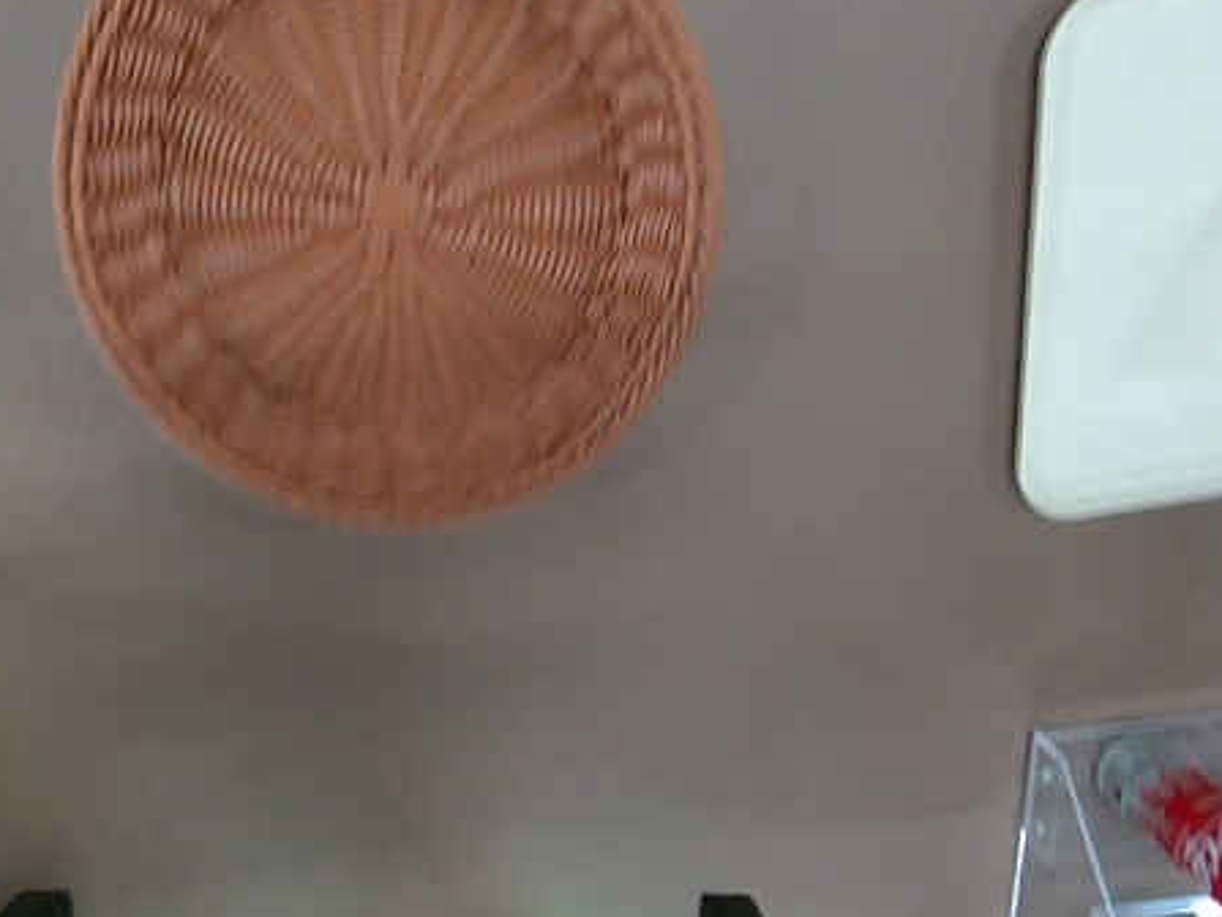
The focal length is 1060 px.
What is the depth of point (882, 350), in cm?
55.4
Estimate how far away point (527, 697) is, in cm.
63.5
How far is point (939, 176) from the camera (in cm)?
51.9
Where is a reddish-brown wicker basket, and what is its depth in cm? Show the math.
Pixel: (391, 148)
Edge pixels: (61, 212), (718, 212)
Size in the image = 718 − 61 = 657 px
Actual size ≈ 28.8 cm
Depth = focal length × actual size / size in the image = 1060 × 28.8 / 657 = 46.5 cm
